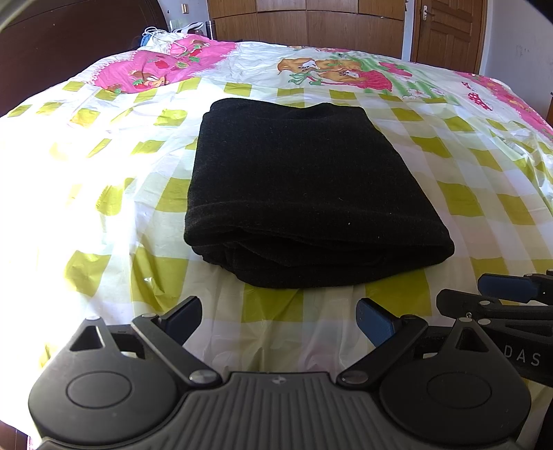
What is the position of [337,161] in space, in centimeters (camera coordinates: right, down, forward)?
(5.3, -6.8, 21.8)

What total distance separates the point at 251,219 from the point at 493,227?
10.61 inches

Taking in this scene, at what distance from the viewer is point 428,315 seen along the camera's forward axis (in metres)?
0.170

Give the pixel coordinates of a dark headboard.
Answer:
(69,45)

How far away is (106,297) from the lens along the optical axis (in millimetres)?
200

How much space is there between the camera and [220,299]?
20.6cm

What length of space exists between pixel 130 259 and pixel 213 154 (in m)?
0.123

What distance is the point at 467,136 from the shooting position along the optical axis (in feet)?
1.134

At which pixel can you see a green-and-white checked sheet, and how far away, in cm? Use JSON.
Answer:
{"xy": [459, 200], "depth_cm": 24.4}

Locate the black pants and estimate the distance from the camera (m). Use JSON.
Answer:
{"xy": [297, 187], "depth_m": 0.192}

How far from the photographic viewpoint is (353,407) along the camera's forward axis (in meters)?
0.048

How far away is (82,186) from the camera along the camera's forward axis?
295 millimetres

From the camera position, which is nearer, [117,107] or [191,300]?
[191,300]

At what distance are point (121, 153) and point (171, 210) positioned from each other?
18.8 cm

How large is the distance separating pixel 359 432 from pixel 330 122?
280mm

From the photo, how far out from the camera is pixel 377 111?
40.5 centimetres

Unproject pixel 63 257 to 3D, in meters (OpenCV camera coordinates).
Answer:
(-0.252, 0.023, 0.224)

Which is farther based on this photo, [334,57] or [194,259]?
[334,57]

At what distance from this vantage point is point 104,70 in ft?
1.578

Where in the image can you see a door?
[446,31]

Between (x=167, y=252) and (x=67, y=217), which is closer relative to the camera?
(x=167, y=252)
